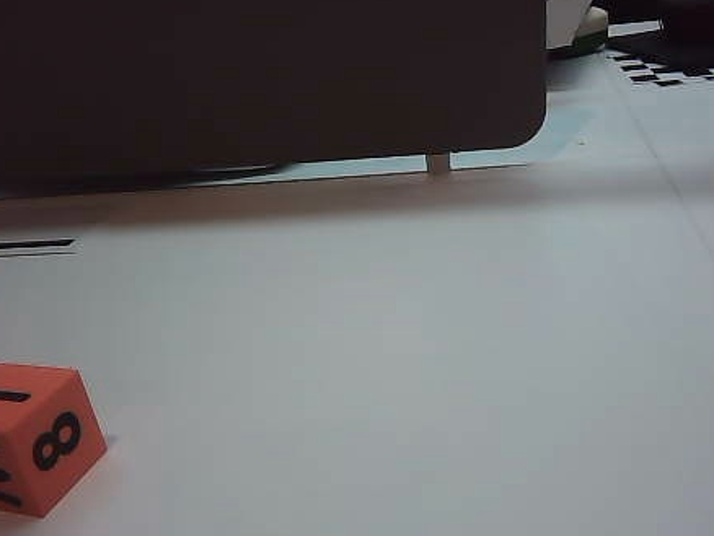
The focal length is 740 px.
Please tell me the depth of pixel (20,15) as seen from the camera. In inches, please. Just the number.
28.0

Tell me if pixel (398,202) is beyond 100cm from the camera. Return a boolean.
false

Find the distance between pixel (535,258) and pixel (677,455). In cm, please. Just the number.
22.5

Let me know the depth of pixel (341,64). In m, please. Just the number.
0.686

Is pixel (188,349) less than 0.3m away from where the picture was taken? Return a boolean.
false

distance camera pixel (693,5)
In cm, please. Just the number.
105.3

